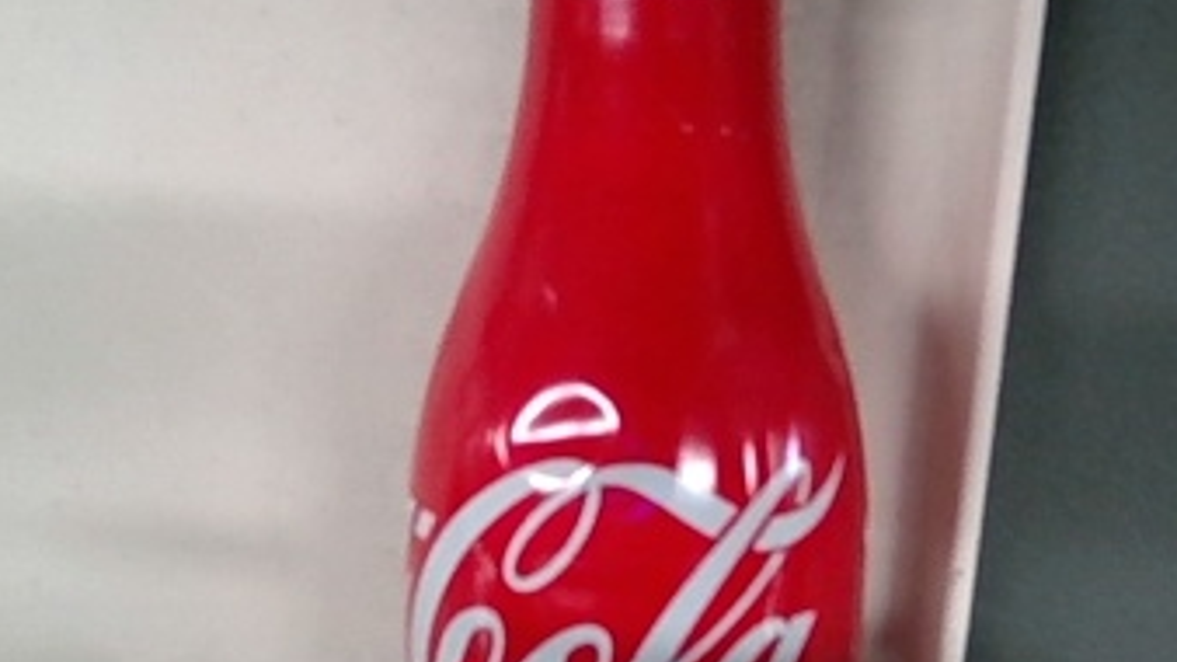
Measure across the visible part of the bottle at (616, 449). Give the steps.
Real span ≈ 4.9 cm
Edge pixels: (420, 444), (862, 456)
Span in the image = √((862 − 420)² + (456 − 444)²) = 442 px
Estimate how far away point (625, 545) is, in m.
0.136
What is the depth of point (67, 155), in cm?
18.3
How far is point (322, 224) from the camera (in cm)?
18.3
